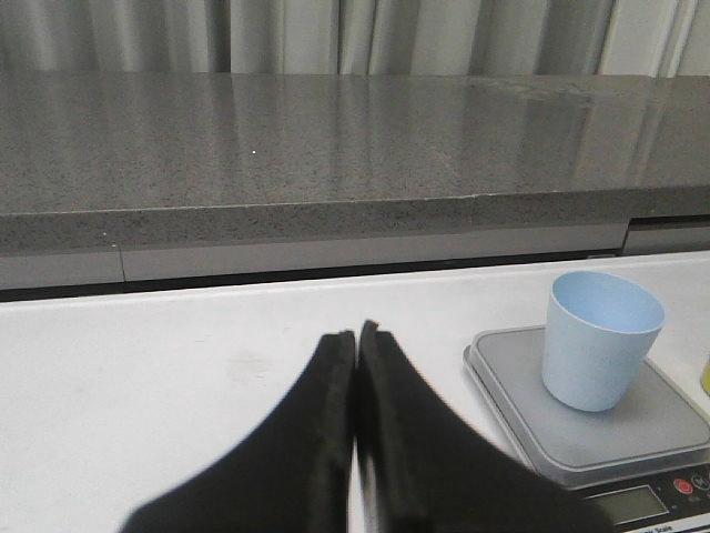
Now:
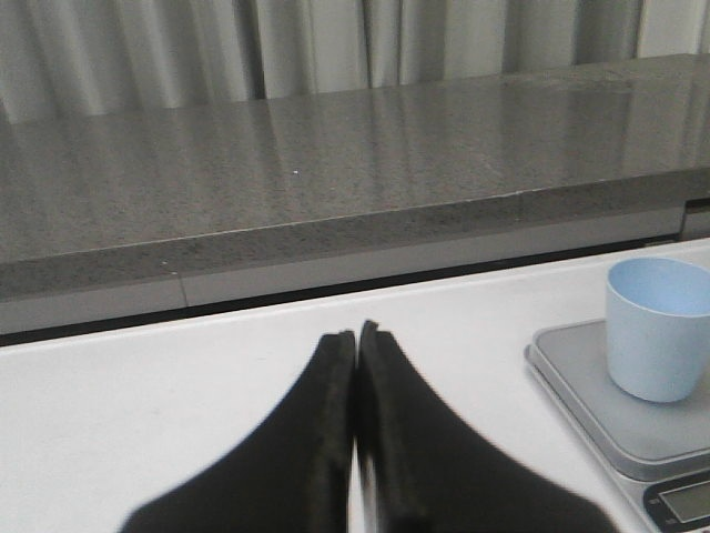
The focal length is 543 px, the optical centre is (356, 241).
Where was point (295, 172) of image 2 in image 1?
[253, 152]
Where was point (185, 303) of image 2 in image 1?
[122, 278]
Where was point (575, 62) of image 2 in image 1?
[539, 72]
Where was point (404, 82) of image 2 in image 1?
[373, 73]
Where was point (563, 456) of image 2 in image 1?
hidden
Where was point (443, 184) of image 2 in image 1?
[401, 180]
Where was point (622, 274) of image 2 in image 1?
[566, 286]
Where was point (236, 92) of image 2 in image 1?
[200, 63]
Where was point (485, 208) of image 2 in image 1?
[440, 207]
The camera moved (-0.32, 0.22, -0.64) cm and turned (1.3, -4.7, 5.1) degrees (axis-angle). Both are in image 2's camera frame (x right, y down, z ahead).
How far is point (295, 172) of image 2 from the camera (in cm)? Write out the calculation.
Same point in image 1: (253, 152)
Lens distortion: small
Without the rotation = (253, 152) rotated by (-1.3, 4.7, -5.1) degrees = (292, 173)
Parallax in x = 292 − 295 = -3 px, too small to triangulate
Depth ≈ 69.6 cm
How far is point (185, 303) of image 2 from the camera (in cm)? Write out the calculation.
Same point in image 1: (122, 278)
Lens distortion: small
Without the rotation = (122, 278) rotated by (-1.3, 4.7, -5.1) degrees = (177, 307)
Parallax in x = 177 − 185 = -8 px, too small to triangulate
Depth ≈ 59.3 cm
